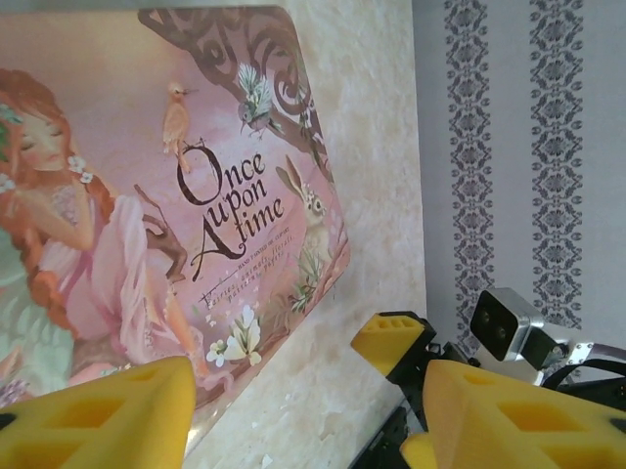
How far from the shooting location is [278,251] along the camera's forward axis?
0.735ft

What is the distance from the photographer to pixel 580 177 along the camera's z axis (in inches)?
24.06

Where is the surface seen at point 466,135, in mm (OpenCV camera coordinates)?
(290, -186, 696)

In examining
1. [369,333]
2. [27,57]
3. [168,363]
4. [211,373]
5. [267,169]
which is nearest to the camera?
[168,363]

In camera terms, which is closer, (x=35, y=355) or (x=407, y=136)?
(x=35, y=355)

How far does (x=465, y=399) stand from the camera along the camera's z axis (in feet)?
0.237

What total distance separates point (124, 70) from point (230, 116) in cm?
5.6

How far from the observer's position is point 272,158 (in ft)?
0.714

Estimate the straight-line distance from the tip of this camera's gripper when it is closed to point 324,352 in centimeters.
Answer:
34.3

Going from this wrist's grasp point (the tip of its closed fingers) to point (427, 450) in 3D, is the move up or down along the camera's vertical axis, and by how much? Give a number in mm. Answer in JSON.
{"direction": "down", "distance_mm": 92}

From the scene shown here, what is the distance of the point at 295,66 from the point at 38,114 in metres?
0.153

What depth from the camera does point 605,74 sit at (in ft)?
1.884

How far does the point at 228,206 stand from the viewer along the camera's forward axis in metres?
0.191

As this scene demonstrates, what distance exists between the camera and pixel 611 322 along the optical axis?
61.7cm

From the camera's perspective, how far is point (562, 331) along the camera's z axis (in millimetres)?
262

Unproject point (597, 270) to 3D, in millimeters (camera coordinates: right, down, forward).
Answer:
(471, 53, 617)

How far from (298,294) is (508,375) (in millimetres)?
169

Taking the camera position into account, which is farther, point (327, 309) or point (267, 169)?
point (327, 309)

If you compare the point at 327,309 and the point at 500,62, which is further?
the point at 500,62

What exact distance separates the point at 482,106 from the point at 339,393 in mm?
544

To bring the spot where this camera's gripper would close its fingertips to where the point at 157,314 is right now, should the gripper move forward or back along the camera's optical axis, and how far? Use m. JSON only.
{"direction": "forward", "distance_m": 0.065}

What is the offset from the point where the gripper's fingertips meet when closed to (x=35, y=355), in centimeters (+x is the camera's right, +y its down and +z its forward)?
(-8.7, 0.3, 2.8)

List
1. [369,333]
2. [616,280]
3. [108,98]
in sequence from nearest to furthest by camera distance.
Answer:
[108,98]
[369,333]
[616,280]

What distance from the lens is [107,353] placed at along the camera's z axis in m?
0.141

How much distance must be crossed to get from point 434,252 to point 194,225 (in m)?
0.658

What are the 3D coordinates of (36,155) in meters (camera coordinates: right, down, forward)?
(-0.086, -0.026, 0.121)

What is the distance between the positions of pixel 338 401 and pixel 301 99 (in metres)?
0.351
